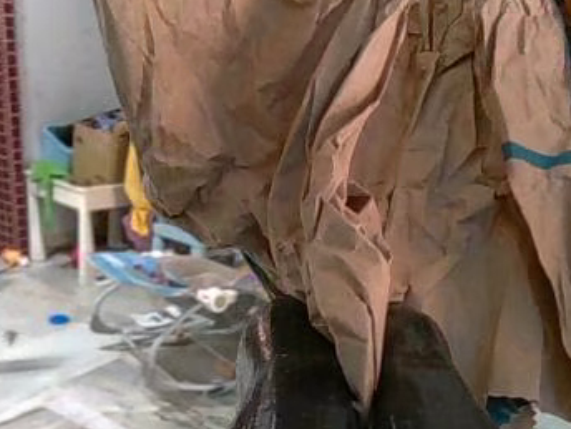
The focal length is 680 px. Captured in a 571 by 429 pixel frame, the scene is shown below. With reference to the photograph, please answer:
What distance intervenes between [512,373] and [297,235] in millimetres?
48

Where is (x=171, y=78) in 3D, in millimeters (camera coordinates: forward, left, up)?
(123, 20, 24)

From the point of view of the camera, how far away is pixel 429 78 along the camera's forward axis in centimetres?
13.3

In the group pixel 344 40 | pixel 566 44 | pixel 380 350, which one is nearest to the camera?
pixel 380 350

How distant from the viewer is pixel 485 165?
0.422 feet

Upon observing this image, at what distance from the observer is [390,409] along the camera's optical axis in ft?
0.217

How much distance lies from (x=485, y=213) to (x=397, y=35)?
39 millimetres

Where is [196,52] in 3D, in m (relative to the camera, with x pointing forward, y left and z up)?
(0.124, 0.016, 0.029)

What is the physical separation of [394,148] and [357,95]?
1.09 inches

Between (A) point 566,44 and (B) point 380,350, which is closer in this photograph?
(B) point 380,350

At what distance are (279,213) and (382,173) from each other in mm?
28

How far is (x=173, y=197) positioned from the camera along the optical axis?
0.124 metres

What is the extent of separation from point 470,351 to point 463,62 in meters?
0.057

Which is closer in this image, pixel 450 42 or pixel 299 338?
pixel 299 338

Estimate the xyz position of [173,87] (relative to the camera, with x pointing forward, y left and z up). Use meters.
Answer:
(0.123, 0.020, 0.022)

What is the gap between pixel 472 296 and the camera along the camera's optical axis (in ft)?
0.403

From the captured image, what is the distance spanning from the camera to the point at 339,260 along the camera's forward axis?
0.257 feet

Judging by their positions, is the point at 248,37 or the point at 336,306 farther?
the point at 248,37

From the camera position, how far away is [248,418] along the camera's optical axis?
0.067 m

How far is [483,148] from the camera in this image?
131 millimetres

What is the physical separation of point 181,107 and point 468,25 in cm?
5.9

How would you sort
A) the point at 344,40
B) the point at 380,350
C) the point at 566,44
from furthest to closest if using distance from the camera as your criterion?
the point at 566,44 → the point at 344,40 → the point at 380,350

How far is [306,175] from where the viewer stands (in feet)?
0.327
